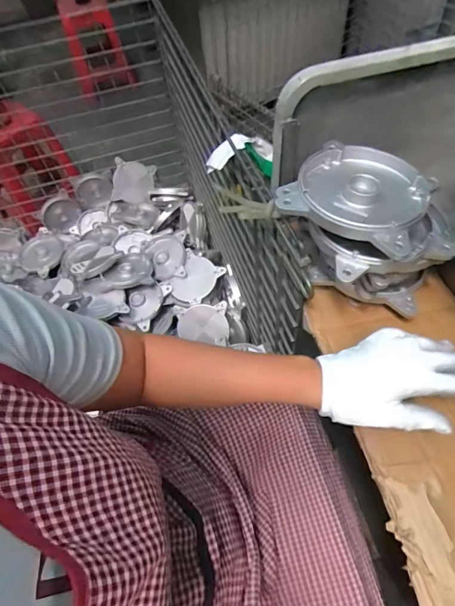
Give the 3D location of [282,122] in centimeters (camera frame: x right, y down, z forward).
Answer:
(7.0, -22.8, 48.1)

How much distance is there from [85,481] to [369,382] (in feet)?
0.93

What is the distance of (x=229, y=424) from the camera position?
23.00 inches

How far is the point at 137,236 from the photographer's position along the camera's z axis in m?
1.14

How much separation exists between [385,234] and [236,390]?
8.90 inches

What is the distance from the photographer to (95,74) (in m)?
1.07

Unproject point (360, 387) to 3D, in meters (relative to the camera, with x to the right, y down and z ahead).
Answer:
(0.138, 0.088, 0.395)

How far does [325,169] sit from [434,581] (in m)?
0.44

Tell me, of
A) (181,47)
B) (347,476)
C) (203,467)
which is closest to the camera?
(203,467)

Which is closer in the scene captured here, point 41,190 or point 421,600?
point 421,600

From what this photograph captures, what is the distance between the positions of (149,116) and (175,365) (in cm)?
103.7

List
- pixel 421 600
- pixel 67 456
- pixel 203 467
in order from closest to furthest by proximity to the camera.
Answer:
pixel 67 456 → pixel 421 600 → pixel 203 467

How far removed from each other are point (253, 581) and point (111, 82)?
3.964ft

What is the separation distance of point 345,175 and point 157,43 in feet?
2.74

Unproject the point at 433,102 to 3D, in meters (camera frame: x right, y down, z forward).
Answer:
(0.297, -0.289, 0.550)

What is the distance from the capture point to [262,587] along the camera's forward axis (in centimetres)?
46.8

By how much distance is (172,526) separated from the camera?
1.322 feet

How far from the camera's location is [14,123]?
113.1 cm

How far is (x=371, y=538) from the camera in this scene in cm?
95.8

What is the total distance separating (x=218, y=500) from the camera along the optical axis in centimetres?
47.8

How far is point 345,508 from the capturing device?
0.57 meters

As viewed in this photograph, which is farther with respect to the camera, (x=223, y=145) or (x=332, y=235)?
(x=223, y=145)

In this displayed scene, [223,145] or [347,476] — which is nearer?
[223,145]
